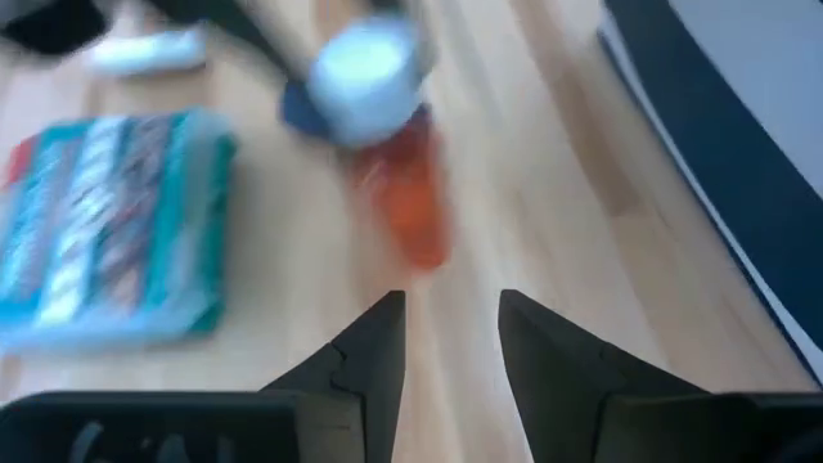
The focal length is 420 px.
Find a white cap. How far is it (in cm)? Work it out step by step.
Position in the image: (364, 75)
Endpoints: (345, 29), (400, 128)
Apparent span = √((400 − 345)² + (128 − 29)²) = 113 px
Physical span ≈ 3.4 cm
Distance from the camera = focal length × physical span / apparent span = 420 × 3.4 / 113 = 12.6 cm
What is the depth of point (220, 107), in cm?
33.6
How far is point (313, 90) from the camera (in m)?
0.132
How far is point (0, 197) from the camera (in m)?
0.302
